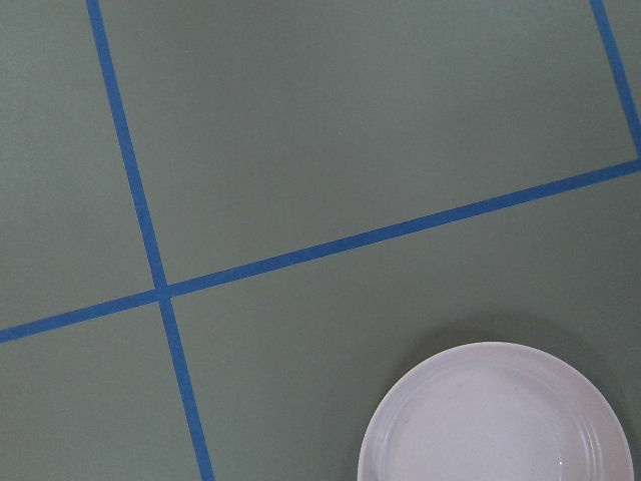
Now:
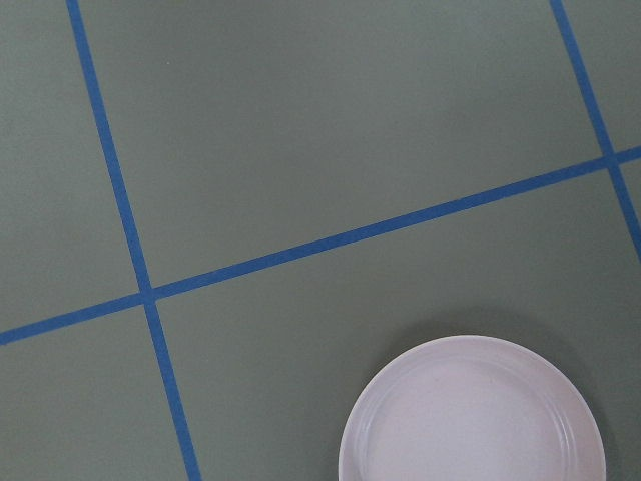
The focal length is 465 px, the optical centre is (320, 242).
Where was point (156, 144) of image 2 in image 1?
[174, 136]
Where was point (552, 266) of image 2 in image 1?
[582, 271]
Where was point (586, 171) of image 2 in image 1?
[620, 173]
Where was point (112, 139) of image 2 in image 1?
[128, 130]
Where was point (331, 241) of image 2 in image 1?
[353, 240]
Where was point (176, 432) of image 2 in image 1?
[190, 433]
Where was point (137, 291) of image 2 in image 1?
[152, 288]
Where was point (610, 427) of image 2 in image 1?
[637, 438]
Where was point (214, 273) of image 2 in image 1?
[232, 271]
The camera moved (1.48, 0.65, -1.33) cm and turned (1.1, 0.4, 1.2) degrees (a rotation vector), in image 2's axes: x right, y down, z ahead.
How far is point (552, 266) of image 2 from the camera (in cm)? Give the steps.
Match in image 1: (582, 271)
Lens distortion: small
With the camera's turn undone = (582, 271) rotated by (-1.1, -0.4, -1.2) degrees = (579, 274)
Disparity in x = 579 - 552 = 27 px
Pixels from centre = 579 - 320 = 259 px
Depth = (focal length * move right - pixels from centre * move ahead) / disparity = (465 * 1.48 - 259 * (-1.33)) / 27 = (688.2 - (-344.47)) / 27 = 1032.67 / 27 = 38.2 cm
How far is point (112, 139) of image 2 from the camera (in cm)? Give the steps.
Match in image 1: (128, 130)
Lens distortion: small
With the camera's turn undone = (128, 130) rotated by (-1.1, -0.4, -1.2) degrees = (123, 143)
Disparity in x = 123 - 112 = 11 px
Pixels from centre = 123 - 320 = -197 px
Depth = (focal length * move right - pixels from centre * move ahead) / disparity = (465 * 1.48 - (-197) * (-1.33)) / 11 = (688.2 - 262.01) / 11 = 426.19 / 11 = 38.7 cm
